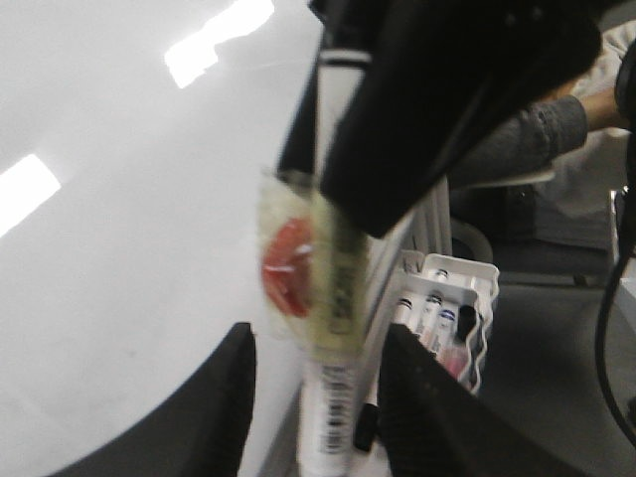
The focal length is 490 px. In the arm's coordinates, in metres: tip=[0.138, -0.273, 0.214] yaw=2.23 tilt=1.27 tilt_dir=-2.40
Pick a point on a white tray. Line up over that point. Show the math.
White tray: pixel (452, 318)
Going straight down, the gripper lands at: (338, 421)
Gap right in the picture ≈ 0.066 m
Gap up in the picture ≈ 0.224 m
Picture right, in the arm's axes = (cos(yaw), sin(yaw)) = (cos(2.23), sin(2.23)) = (-0.612, 0.790)
Picture up, in the arm's axes = (-sin(yaw), cos(yaw)) = (-0.790, -0.612)
Move = gap right × picture right + gap up × picture up = 0.066 × (-0.612, 0.790) + 0.224 × (-0.790, -0.612) = (-0.217, -0.085) m
Goal = tip + move = (0.138, -0.273) + (-0.217, -0.085) = (-0.079, -0.358) m
Distance to move = √((-0.217)² + (-0.085)²) = 0.233 m
Lined up before moving (within 0.02 m)? 0.233 ≥ 0.02, so no
